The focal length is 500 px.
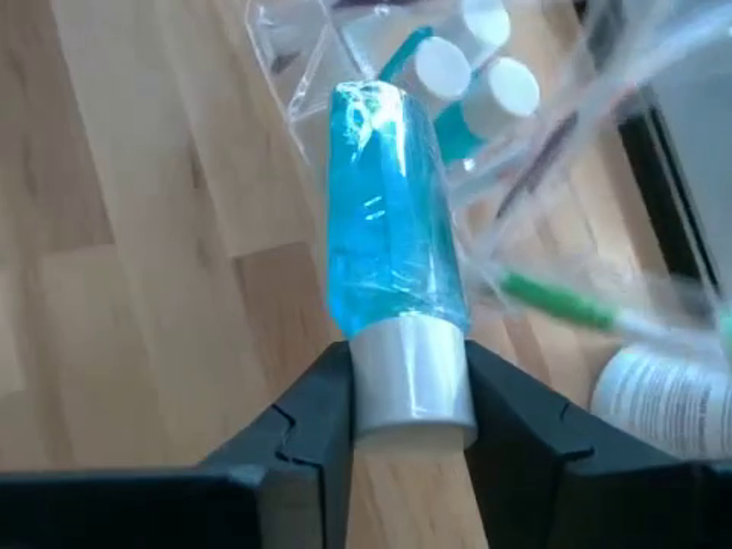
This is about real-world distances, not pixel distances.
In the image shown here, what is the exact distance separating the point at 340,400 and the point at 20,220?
7.15 inches

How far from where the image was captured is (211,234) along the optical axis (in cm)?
22.0

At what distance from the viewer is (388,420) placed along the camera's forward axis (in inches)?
3.20

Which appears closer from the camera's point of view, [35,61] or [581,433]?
[581,433]

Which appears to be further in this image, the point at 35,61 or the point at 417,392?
the point at 35,61

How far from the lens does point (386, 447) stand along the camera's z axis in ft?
0.286

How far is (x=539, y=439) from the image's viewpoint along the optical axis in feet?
0.209

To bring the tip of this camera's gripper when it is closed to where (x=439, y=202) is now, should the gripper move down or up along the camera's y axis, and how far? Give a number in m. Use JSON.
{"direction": "up", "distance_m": 0.034}

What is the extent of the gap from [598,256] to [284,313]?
0.200 metres

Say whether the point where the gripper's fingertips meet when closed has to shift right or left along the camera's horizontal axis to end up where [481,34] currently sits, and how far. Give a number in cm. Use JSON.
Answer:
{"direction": "right", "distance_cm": 2.9}

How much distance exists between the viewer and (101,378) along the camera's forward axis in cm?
19.4

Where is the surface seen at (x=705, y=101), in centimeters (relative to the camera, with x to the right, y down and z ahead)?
(25.5, -13.0, 36.8)

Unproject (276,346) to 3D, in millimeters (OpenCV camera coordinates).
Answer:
(-40, 33, 222)

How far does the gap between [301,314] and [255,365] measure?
31 mm

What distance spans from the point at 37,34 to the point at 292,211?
0.130 metres

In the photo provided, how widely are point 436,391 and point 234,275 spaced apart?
0.156m

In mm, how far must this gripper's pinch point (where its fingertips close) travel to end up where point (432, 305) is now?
21

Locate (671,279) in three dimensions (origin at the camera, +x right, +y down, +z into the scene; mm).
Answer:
(203, 3, 326)

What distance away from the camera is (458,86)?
0.165m

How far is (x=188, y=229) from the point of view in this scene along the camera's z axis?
0.217 meters

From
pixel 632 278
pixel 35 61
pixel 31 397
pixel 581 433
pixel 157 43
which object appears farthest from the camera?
pixel 632 278

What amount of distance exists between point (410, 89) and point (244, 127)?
10.4 centimetres

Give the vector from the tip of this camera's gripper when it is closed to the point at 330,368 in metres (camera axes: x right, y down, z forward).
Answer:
(-0.016, -0.001, -0.020)

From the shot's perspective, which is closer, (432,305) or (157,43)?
(432,305)

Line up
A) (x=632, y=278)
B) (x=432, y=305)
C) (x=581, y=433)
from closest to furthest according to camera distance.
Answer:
(x=581, y=433), (x=432, y=305), (x=632, y=278)

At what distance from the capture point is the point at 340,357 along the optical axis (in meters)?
0.093

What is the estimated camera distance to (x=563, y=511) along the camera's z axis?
5.8 centimetres
